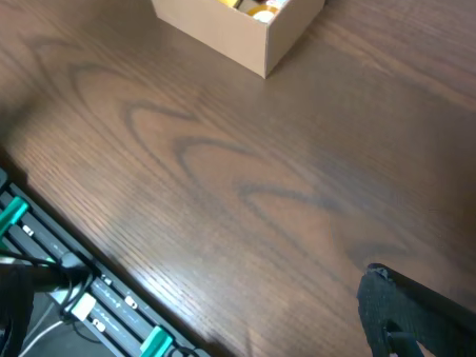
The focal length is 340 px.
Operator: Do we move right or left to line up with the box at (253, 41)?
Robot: Right
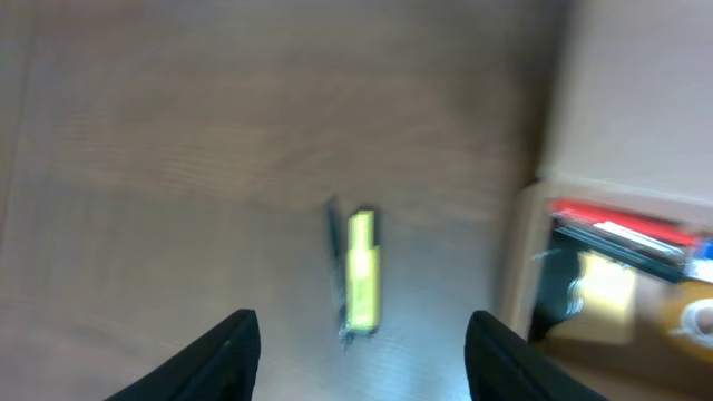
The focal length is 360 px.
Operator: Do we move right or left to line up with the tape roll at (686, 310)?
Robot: Right
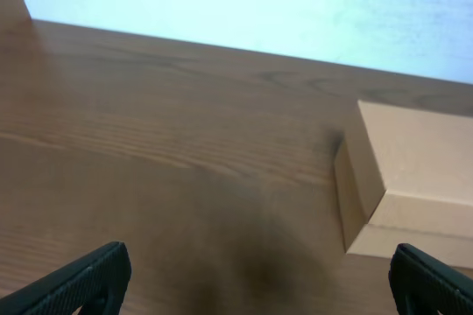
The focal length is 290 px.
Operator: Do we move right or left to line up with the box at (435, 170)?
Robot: Right
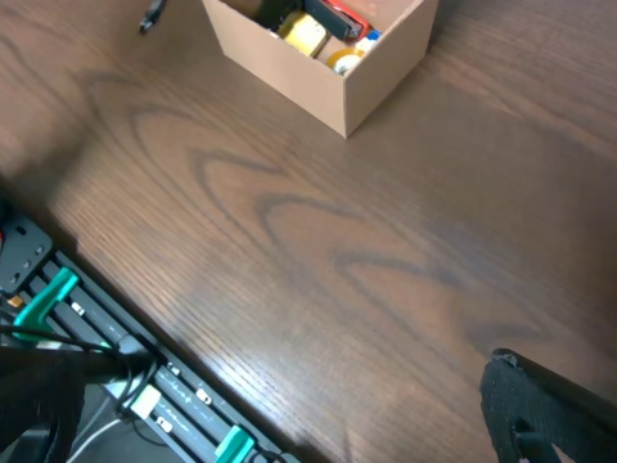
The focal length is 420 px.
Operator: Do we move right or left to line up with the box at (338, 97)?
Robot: Right
